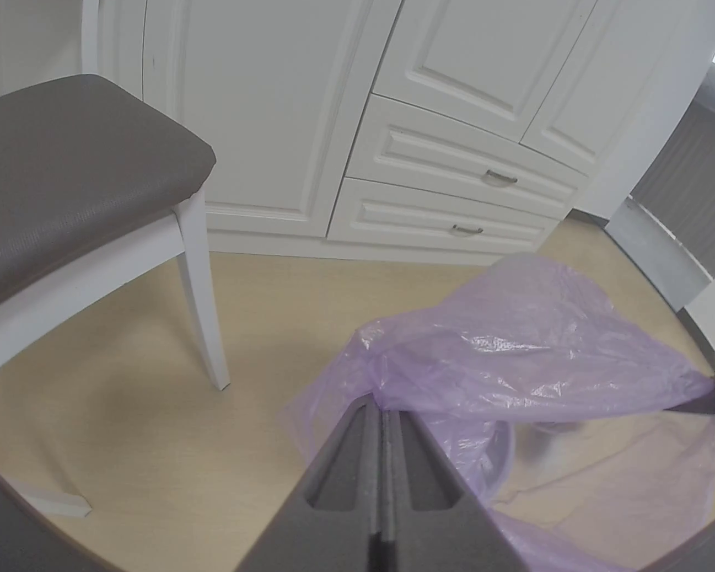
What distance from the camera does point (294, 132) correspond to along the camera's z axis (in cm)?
48.2

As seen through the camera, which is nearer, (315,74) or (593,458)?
(315,74)

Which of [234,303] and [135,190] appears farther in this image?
[234,303]

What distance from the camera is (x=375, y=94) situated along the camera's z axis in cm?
45.0

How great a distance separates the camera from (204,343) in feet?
1.183

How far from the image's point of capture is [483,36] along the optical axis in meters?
0.374

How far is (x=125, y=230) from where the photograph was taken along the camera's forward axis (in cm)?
17.4

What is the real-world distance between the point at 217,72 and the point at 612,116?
3.212 ft

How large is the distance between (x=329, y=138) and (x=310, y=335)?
1.338 feet

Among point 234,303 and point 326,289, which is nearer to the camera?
point 234,303

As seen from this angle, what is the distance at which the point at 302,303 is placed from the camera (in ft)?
2.192

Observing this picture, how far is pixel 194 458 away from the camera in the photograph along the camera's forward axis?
1.305ft

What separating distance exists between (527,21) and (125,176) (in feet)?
2.205

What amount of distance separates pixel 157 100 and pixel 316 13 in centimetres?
30.4

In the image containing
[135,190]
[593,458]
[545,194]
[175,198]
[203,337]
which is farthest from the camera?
[545,194]

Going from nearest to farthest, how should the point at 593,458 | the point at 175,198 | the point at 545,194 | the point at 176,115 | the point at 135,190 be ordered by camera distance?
1. the point at 135,190
2. the point at 175,198
3. the point at 176,115
4. the point at 593,458
5. the point at 545,194

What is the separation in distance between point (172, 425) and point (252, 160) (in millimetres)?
499

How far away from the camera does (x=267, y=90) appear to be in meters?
0.410

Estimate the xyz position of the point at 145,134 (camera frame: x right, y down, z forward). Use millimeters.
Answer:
(-175, -116, 182)

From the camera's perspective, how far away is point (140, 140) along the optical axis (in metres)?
0.175

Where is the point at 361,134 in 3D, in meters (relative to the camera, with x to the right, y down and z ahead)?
(0.004, -0.293, 0.507)

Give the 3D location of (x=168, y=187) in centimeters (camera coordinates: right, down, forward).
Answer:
(-12.7, -6.2, 16.4)

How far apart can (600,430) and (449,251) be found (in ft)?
2.321
